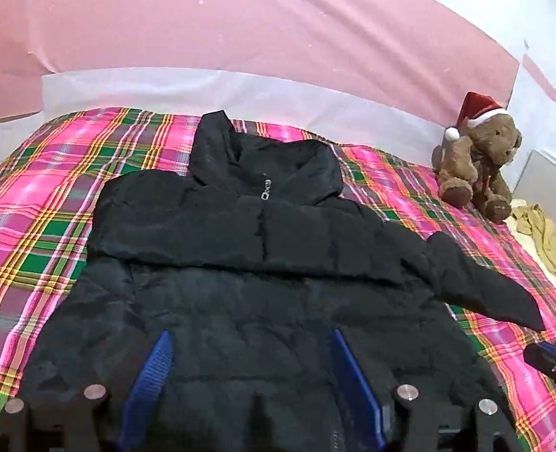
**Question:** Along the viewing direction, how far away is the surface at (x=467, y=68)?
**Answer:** roughly 83.4 cm

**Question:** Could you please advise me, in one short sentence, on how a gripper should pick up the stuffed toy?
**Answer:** Please grip it gently around its soft body, and avoid pulling on its hat.

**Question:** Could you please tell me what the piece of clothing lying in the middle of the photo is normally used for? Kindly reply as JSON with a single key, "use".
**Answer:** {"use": "worn on the upper body to keep warm"}

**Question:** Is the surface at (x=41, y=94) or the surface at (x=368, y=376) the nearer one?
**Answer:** the surface at (x=368, y=376)

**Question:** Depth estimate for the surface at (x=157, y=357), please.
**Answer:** roughly 8.6 cm

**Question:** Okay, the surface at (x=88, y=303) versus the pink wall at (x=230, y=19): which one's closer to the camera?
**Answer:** the surface at (x=88, y=303)

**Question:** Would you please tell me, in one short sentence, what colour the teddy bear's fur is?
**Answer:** The teddy bear's fur is brown.

